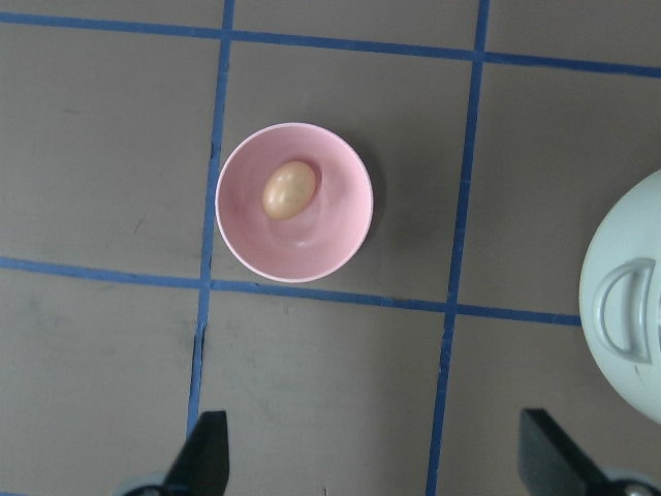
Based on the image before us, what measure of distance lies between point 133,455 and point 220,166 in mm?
302

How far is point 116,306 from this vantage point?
474mm

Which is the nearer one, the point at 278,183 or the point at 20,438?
the point at 278,183

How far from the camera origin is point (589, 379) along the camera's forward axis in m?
0.46

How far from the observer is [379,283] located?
463mm

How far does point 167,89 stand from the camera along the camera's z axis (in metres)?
0.46

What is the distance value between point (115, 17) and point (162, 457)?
1.432ft

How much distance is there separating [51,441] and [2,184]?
26.4 centimetres

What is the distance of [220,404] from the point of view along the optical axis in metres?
0.47

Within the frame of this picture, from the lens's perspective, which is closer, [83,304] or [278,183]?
[278,183]

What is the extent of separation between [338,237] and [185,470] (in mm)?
342

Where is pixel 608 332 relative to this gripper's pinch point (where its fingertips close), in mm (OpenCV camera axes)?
(194, 5, 198)

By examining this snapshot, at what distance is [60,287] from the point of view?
475 millimetres

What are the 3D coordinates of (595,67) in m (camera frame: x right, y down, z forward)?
(0.244, -0.168, 0.446)

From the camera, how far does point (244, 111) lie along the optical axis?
46.1 centimetres

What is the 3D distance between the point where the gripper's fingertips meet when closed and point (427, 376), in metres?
0.32

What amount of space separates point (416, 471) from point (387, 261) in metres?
0.21

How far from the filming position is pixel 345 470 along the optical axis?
472mm

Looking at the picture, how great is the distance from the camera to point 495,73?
0.45 m

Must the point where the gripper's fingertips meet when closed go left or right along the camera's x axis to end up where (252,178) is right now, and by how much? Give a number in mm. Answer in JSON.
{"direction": "left", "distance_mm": 88}

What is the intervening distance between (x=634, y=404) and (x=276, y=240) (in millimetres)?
326

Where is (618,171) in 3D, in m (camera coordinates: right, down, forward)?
(0.267, -0.072, 0.449)

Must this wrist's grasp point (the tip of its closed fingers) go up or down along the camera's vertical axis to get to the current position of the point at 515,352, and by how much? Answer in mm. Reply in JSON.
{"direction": "down", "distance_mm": 43}

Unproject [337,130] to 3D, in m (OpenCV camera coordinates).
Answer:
(0.002, -0.112, 0.459)

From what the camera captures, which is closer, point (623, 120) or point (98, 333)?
point (623, 120)
